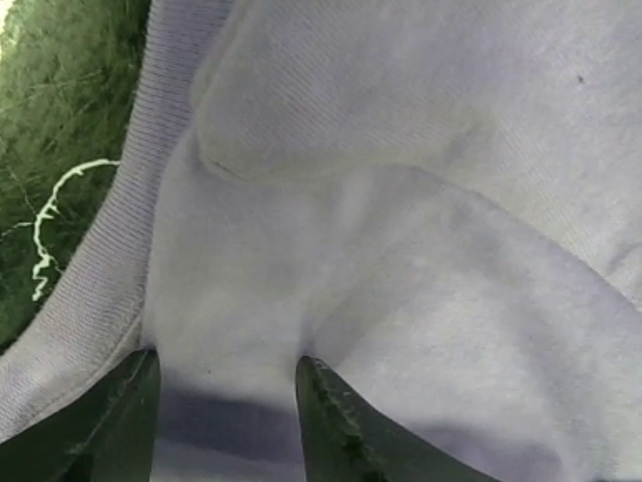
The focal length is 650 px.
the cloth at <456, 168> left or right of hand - right
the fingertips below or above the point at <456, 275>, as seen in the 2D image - below
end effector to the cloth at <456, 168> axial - 16 millimetres
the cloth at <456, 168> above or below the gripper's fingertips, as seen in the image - above
